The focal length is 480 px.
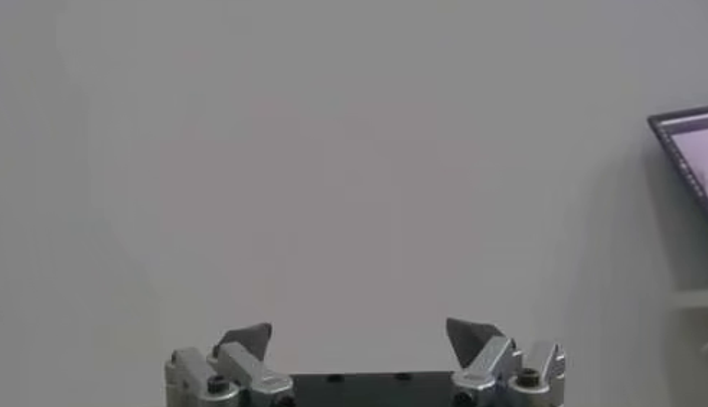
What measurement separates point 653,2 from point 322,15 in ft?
1.70

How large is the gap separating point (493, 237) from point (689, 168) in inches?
11.20

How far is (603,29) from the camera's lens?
0.74 meters

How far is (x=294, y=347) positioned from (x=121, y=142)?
1.206 ft

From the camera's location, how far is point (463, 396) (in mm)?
152

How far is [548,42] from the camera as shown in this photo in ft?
2.39

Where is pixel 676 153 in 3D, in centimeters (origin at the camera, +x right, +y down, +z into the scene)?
(45.1, -6.9, 66.9)

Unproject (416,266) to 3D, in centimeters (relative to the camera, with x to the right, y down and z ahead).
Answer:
(8.4, 8.5, 64.2)

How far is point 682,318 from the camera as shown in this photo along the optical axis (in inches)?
25.52

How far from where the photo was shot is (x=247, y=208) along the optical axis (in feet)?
2.11

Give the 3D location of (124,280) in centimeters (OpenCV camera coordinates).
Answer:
(-30.6, 10.3, 62.3)

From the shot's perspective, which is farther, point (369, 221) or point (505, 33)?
point (505, 33)

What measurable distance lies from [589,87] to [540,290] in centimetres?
31.5

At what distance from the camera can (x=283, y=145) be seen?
2.181 ft

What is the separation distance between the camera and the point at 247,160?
655 millimetres

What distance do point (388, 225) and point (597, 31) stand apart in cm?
44.8

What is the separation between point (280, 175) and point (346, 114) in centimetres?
12.9

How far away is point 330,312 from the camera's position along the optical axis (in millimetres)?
622

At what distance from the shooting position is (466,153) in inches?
26.87

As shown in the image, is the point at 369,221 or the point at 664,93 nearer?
the point at 369,221
